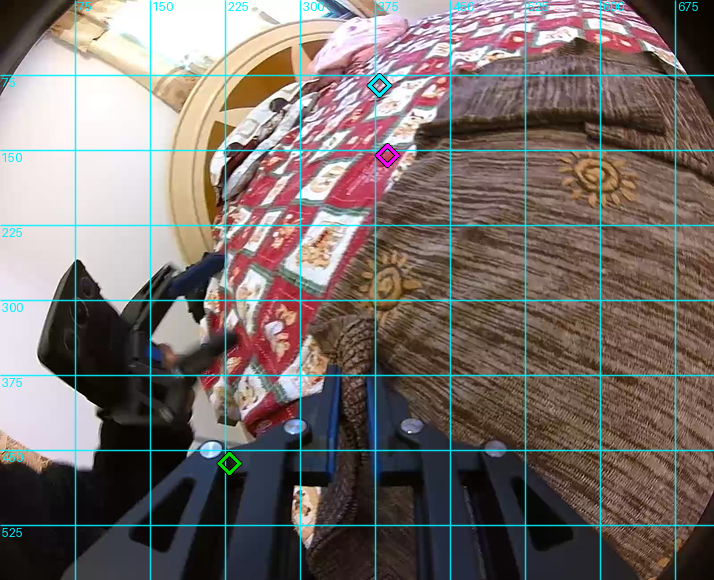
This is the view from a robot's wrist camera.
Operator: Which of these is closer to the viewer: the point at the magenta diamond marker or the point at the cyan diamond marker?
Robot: the point at the magenta diamond marker
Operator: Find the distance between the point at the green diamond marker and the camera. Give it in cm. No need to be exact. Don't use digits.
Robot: six centimetres
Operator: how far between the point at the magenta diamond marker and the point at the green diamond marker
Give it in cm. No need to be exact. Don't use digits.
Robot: twenty-nine centimetres
